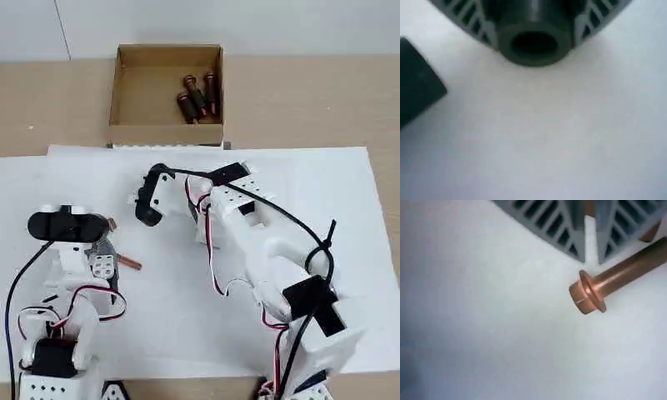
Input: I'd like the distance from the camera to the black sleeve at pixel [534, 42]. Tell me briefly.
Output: Close to 9.6 cm.
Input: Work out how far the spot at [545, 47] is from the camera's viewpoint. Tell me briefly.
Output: The camera is 9.5 cm from the spot at [545, 47].
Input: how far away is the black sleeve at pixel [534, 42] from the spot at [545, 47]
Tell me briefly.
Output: About 0.7 cm.
